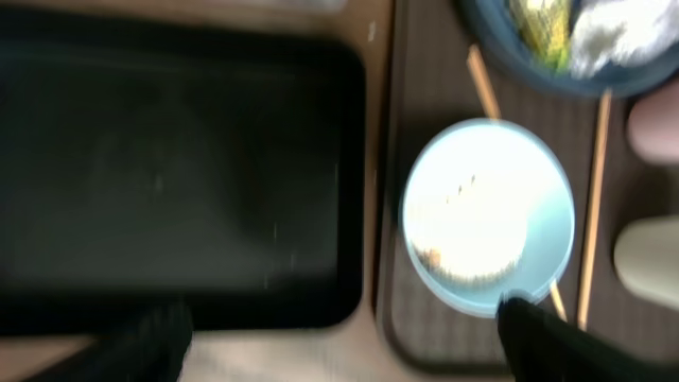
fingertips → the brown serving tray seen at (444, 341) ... 195 millimeters.
